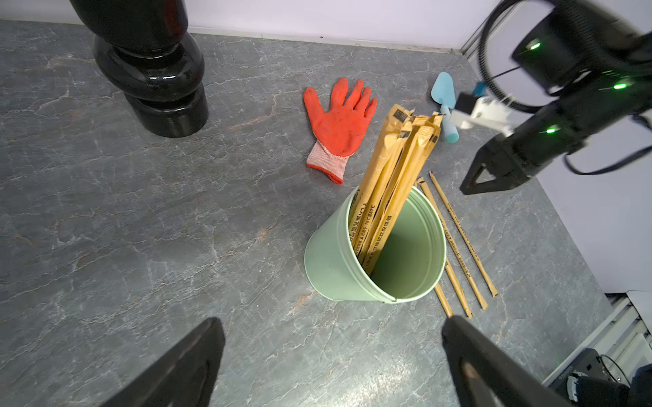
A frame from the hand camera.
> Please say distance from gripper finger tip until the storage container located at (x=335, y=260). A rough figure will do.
That's about 0.11 metres.
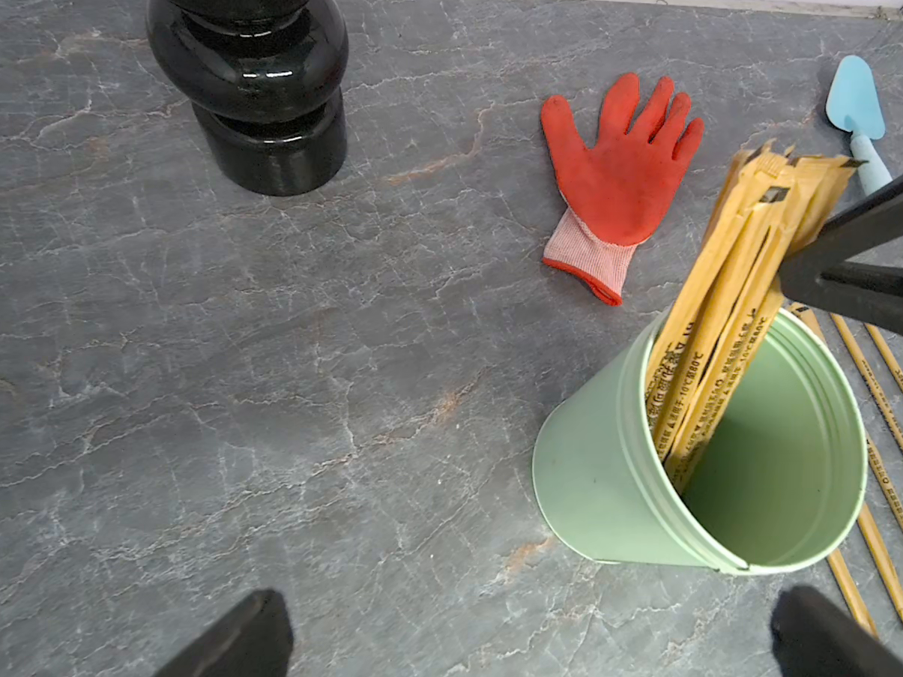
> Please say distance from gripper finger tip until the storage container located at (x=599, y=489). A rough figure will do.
That's about 0.14 metres.
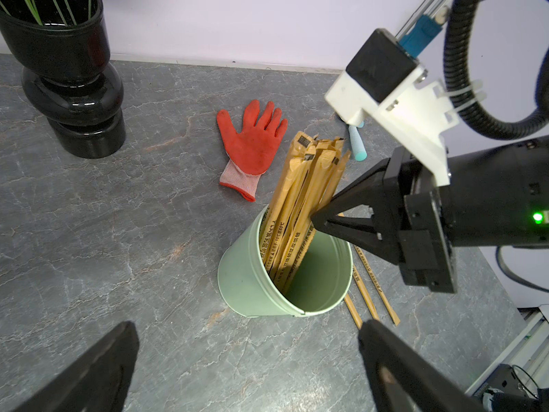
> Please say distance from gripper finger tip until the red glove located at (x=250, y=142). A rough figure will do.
That's about 0.38 metres.
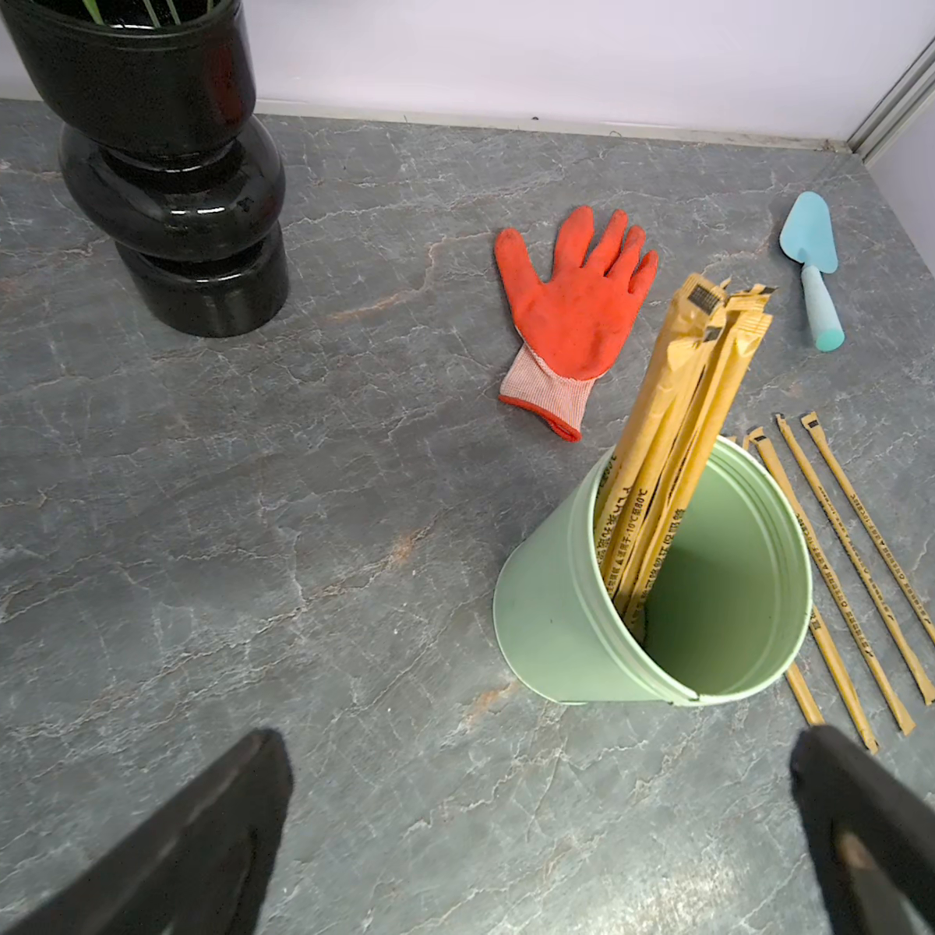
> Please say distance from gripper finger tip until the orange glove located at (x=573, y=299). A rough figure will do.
That's about 0.39 metres.
